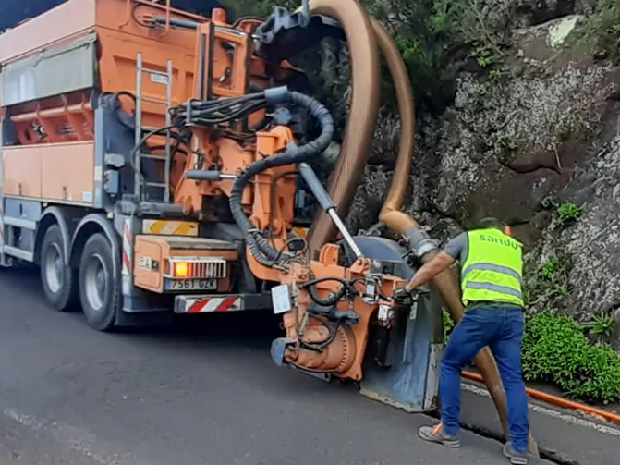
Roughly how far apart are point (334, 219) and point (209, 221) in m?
1.72

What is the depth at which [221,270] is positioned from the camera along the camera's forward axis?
6837mm

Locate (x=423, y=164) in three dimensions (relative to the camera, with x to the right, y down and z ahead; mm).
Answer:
(1302, -796, 9053)

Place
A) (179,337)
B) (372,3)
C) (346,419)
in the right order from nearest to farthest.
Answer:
1. (346,419)
2. (179,337)
3. (372,3)

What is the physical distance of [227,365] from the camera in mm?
6356

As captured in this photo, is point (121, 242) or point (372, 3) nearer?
point (121, 242)

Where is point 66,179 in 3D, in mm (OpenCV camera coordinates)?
(-2647, -570, 8082)

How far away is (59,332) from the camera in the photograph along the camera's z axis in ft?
24.0

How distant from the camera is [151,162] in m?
7.48

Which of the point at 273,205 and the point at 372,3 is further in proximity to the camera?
the point at 372,3

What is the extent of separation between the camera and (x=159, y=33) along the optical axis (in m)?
7.85

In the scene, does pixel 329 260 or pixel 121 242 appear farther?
pixel 121 242

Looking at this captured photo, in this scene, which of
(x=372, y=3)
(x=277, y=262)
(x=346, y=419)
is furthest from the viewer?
(x=372, y=3)

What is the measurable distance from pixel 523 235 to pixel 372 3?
3.33 m

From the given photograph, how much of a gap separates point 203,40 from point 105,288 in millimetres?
2672

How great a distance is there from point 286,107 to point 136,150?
1.67 meters

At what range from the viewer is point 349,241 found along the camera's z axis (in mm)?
5710

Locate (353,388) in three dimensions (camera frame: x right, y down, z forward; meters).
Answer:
(0.31, 1.16, 5.82)

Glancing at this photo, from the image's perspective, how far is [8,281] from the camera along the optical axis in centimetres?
1035

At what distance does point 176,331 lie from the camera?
302 inches

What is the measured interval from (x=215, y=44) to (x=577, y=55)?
3689 millimetres

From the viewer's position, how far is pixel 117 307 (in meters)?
7.21

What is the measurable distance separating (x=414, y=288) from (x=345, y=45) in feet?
10.3
